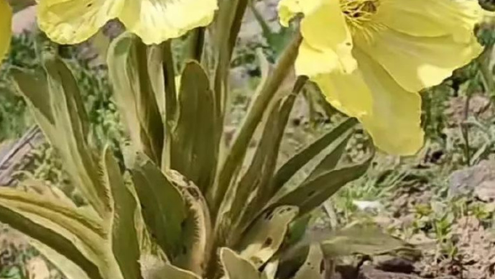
The distance from the camera to the hairy flower stem at pixel (255, 119) is 84 centimetres.
Seen from the camera, pixel (399, 144) lies at a depth of 75 centimetres.
In this image, the depth of pixel (317, 19) is roughly 72 centimetres.
Along the camera's viewing axis, pixel (445, 8) is 76 centimetres out.
The distance between the camera and pixel (198, 171) comes out to 85 centimetres.
The hairy flower stem at pixel (255, 119) and pixel (399, 144) are 10 centimetres apart.
